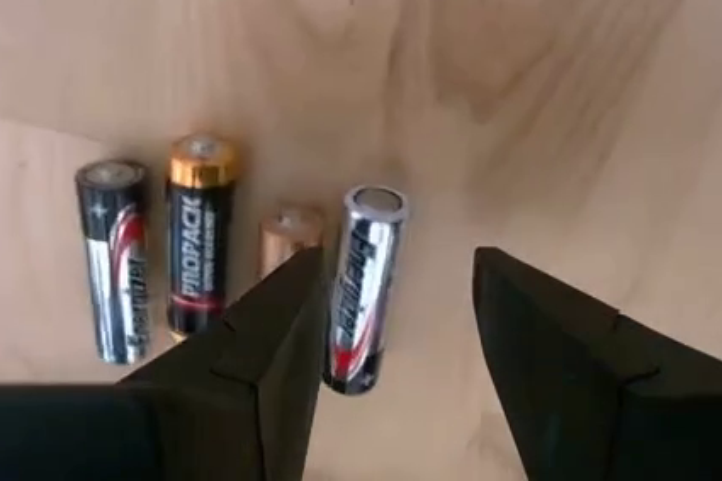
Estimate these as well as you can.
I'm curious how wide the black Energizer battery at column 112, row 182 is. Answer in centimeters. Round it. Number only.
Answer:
1
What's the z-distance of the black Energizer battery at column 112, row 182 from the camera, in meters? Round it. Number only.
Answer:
0.11
